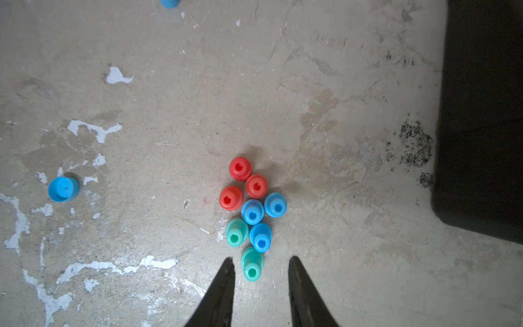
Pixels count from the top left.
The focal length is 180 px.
With x increasing to the right across the image, is the x-coordinate of the blue cap at pixel (62,190) greater than that of the red cap at pixel (257,185)?
A: no
B: yes
A
With x set to the blue cap at pixel (62,190)'s center column, would img[:, :x] contain the red cap at pixel (257,185)'s center?
A: yes
B: no
B
